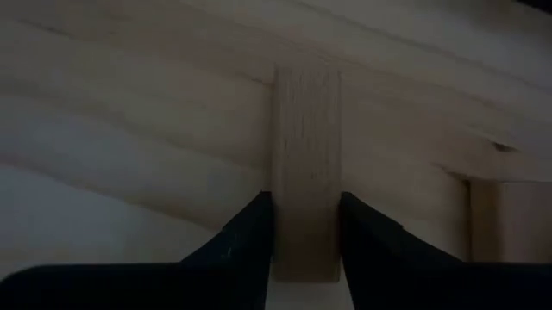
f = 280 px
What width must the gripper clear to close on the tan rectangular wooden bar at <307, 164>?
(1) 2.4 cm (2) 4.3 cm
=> (1)
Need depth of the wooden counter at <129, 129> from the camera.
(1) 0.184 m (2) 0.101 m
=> (2)
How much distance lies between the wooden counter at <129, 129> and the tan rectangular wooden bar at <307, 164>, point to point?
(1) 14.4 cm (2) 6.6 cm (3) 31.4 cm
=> (2)
